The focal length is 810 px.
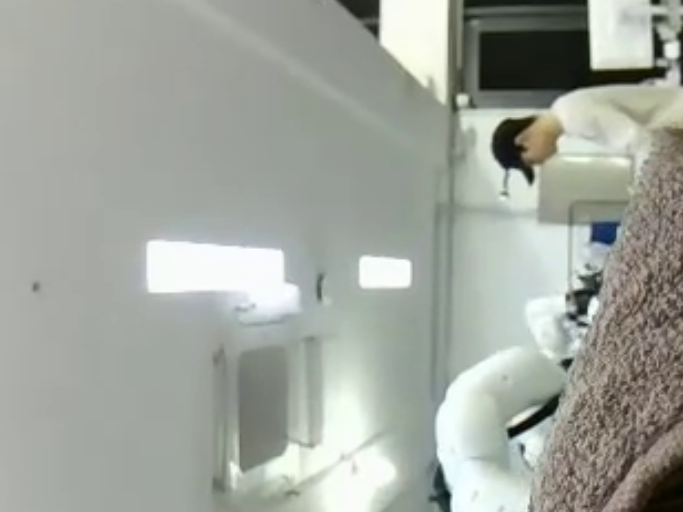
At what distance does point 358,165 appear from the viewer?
472.4cm

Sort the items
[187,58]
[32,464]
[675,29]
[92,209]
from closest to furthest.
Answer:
[32,464] → [92,209] → [187,58] → [675,29]

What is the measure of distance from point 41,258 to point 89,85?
0.59 meters

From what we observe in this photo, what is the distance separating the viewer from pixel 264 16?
11.926 ft

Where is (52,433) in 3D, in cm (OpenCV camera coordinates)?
(-85.9, 50.3, 224.4)

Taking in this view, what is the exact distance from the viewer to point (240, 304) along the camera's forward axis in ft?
11.04

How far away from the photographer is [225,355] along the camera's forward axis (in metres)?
3.21

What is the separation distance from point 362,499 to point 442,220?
2.42 meters

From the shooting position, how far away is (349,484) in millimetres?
4412

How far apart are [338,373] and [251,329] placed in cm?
100.0

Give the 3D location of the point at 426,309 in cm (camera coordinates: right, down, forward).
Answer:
(62.2, 38.6, 589.2)

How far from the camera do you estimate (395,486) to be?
517.9 cm

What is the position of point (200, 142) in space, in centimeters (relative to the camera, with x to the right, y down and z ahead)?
(-55.1, -44.5, 311.9)

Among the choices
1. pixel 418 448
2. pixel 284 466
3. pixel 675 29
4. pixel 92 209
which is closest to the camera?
pixel 92 209

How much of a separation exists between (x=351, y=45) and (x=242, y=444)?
246.7cm

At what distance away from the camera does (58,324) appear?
2311 millimetres

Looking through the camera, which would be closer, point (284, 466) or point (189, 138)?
point (189, 138)

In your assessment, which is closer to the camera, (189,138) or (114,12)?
(114,12)

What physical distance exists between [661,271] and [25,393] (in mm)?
2277

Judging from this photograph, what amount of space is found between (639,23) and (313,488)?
3524 mm

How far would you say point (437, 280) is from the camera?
612.7 centimetres

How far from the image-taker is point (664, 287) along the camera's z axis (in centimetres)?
11.9

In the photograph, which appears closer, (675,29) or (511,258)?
(675,29)
